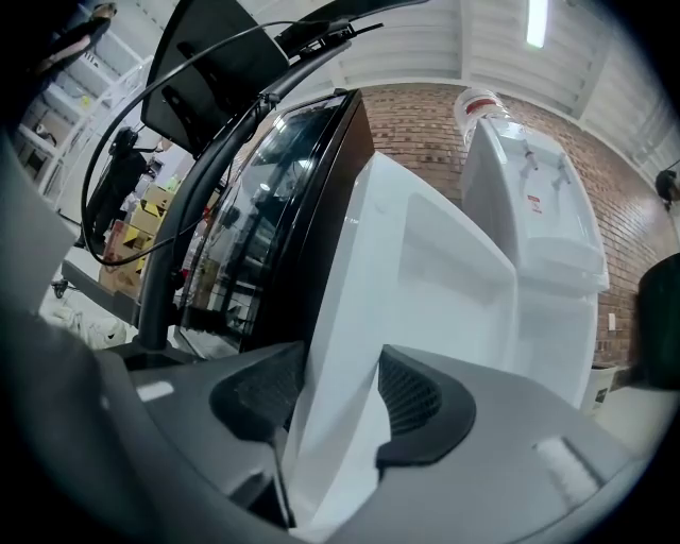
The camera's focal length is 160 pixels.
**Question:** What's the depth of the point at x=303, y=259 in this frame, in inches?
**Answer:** 12.6

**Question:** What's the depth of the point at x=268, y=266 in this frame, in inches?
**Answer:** 10.9

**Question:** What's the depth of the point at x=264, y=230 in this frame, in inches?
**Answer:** 12.2

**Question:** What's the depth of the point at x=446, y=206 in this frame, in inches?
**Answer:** 4.2

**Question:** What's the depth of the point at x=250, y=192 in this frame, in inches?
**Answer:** 14.9

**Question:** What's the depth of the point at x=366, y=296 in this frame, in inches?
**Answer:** 3.5

